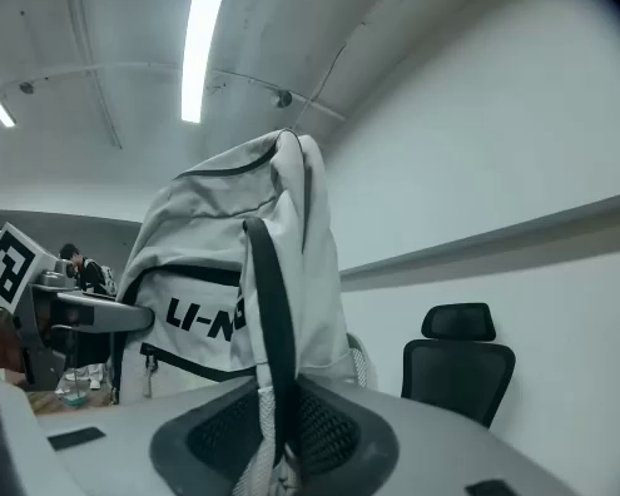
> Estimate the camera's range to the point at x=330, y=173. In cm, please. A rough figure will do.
188 cm
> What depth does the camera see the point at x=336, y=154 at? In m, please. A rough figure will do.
1.84 m
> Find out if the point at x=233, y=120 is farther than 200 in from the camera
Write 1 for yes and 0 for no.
0
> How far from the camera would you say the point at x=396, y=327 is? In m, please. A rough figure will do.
1.05 m
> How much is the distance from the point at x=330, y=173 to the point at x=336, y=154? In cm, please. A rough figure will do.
20 cm
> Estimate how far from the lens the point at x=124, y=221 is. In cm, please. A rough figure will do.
184 cm
